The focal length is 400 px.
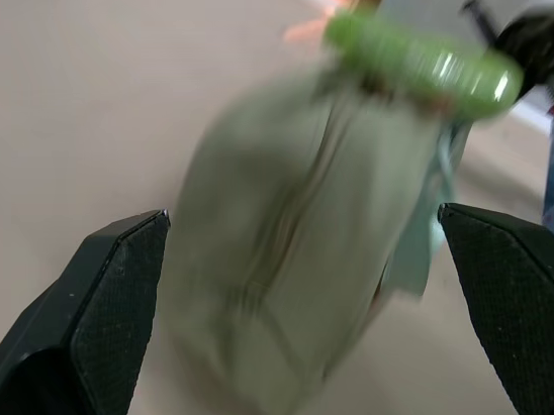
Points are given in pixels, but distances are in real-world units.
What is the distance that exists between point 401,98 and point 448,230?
0.063 m

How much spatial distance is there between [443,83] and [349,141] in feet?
0.140

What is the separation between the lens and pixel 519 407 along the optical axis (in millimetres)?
73

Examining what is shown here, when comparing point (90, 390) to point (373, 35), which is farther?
point (373, 35)

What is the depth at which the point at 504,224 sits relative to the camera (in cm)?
8.0

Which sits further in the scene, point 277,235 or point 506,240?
point 277,235

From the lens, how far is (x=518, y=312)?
0.238 feet

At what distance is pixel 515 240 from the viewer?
7.5 centimetres

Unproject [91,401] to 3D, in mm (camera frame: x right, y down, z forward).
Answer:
(-29, 30, 61)

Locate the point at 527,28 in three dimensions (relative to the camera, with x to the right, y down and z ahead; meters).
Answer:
(0.168, -0.121, 0.265)

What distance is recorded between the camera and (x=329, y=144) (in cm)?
13.7

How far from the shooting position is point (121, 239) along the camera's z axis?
76mm

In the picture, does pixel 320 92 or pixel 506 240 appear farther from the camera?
pixel 320 92

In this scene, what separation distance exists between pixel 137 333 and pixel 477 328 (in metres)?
0.072

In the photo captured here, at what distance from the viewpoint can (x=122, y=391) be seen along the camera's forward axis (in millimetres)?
71

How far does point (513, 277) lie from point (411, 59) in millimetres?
95

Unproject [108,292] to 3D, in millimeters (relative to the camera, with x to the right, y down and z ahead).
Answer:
(-29, 15, 67)

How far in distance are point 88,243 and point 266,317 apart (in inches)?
3.78

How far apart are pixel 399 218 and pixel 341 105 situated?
0.045 m

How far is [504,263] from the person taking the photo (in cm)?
7.7

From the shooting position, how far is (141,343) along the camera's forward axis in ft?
0.261
